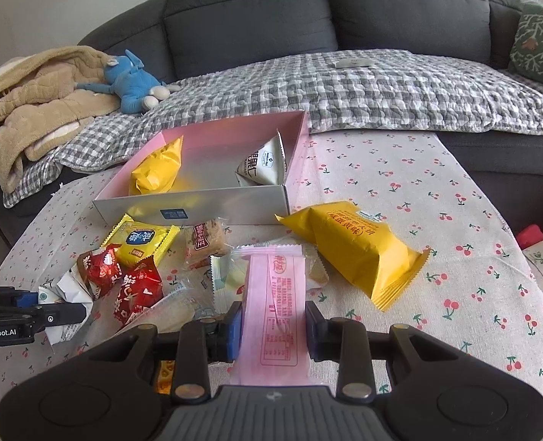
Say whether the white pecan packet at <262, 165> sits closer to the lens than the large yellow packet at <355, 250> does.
Nope.

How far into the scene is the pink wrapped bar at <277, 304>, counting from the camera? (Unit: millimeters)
It's about 130 millimeters away.

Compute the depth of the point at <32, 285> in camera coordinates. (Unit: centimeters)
The camera is 29 centimeters from the point at <32, 285>.

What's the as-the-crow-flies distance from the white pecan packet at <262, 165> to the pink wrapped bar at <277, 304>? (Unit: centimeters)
Looks like 17 centimeters.

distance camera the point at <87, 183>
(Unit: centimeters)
That's 50 centimeters.

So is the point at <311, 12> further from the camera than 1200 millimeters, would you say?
Nope.

